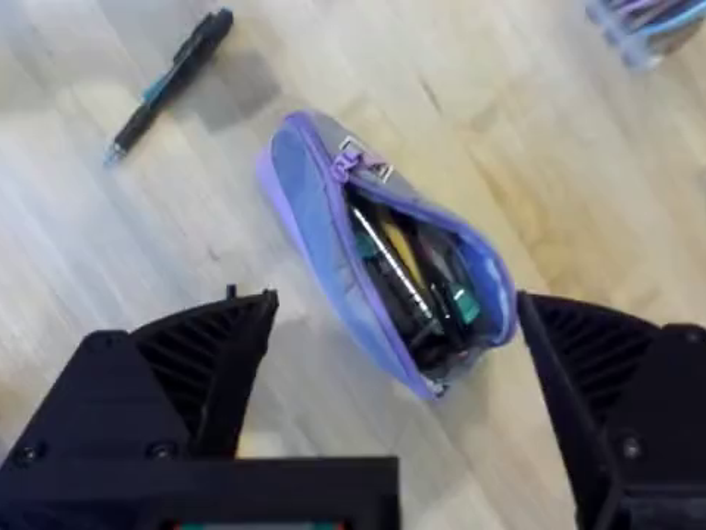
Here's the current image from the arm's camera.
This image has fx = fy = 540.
Q: From the camera, how far is the spot at pixel <274, 333> in inches?
A: 16.2 in
Q: Is the spot at pixel <113, 315> more distant from the camera than 10 in? (Y/N)
A: Y
Q: Looking at this photo, what's the depth of the spot at pixel <700, 25> in inches?
A: 18.0 in
Q: Guess how far the spot at pixel <617, 183> is from the lens. In inches, please.
A: 17.6 in
Q: Please tell me the depth of the spot at pixel <287, 146> as seen from the camera. In inches, please.
A: 14.2 in
Q: How far into the scene is the spot at pixel <297, 124>, counting from the camera in inches?
A: 13.8 in
